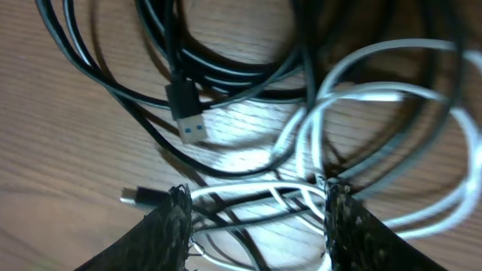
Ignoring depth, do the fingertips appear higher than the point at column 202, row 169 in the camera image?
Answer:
No
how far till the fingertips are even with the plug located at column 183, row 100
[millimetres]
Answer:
Around 53 mm
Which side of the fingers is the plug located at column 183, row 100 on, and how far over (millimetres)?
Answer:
33 mm to the left
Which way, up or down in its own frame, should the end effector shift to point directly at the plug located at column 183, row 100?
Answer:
Up
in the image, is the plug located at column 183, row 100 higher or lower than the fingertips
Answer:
Higher
